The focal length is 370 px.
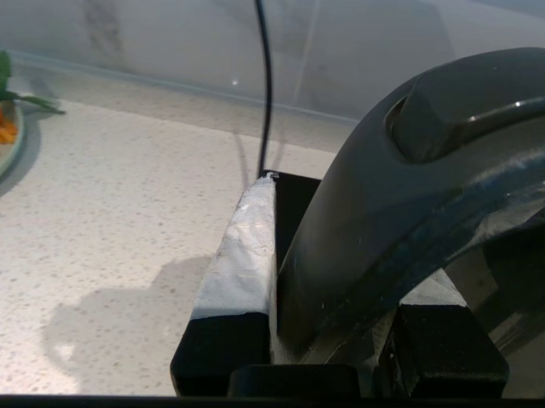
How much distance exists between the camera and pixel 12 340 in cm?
28.2

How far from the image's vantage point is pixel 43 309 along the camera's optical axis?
299mm

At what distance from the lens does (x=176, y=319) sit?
0.312 metres

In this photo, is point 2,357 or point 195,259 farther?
point 195,259

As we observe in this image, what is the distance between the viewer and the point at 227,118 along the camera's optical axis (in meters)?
0.454

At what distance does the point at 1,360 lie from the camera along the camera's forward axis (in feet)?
0.896

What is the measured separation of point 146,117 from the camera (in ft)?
1.496

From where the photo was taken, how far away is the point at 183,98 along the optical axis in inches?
17.41

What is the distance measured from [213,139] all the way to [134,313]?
0.227 m

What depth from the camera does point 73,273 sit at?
0.322 m

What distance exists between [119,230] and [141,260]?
0.041 metres

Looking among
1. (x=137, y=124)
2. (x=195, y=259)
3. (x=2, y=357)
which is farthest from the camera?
(x=137, y=124)

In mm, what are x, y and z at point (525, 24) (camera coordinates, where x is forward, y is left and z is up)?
(346, -245, 175)

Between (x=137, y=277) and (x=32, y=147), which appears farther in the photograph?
(x=32, y=147)

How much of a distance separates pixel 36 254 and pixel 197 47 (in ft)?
0.848

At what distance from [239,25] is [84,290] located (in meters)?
0.291

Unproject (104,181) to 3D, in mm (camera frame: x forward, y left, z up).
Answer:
(388, 174, 24)
